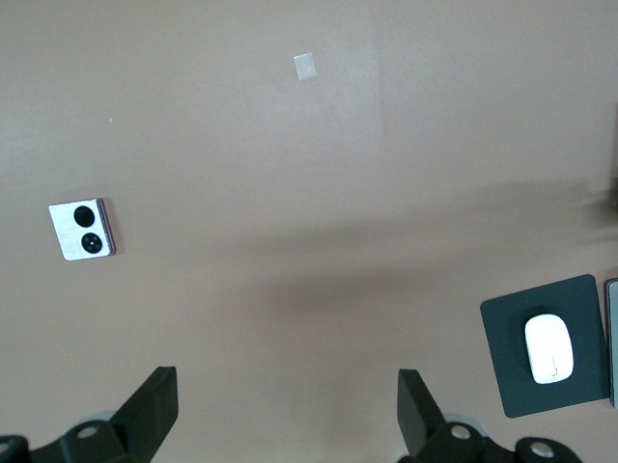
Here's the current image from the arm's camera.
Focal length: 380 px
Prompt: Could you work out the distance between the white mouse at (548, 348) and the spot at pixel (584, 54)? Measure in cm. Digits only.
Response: 39.2

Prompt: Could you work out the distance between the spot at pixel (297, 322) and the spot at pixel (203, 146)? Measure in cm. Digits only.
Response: 29.0

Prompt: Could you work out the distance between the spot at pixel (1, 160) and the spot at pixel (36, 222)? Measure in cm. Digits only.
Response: 9.7

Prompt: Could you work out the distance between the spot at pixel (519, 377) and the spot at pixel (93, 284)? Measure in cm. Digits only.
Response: 66.7

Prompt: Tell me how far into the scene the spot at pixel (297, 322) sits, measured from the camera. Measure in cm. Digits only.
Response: 56.7

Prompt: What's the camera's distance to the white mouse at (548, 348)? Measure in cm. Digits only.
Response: 53.0

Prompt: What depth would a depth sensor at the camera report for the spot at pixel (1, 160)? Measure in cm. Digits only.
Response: 53.7

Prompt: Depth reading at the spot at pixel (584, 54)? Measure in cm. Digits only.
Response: 45.9

